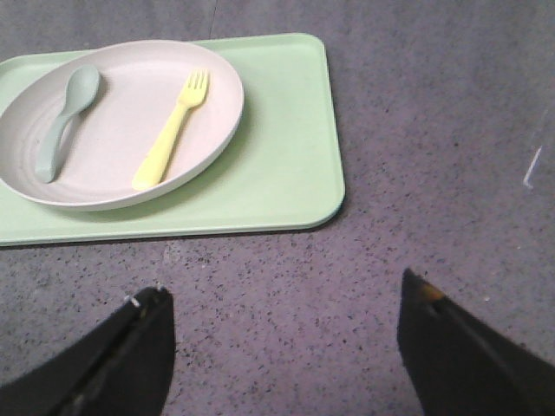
(1) How far is the pale-yellow fork at (171, 130) to the light-green tray at (287, 165)?
Solution: Approximately 0.117 meters
(2) Is it the off-white plate at (121, 120) or the light-green tray at (287, 165) that's farther from the camera?
Solution: The off-white plate
(3) what depth is the grey-green spoon at (64, 120) at
Solution: Approximately 0.402 meters
(4) Find which of the pale-yellow fork at (171, 130) and pixel (348, 380) lies farther from the camera.
Solution: The pale-yellow fork at (171, 130)
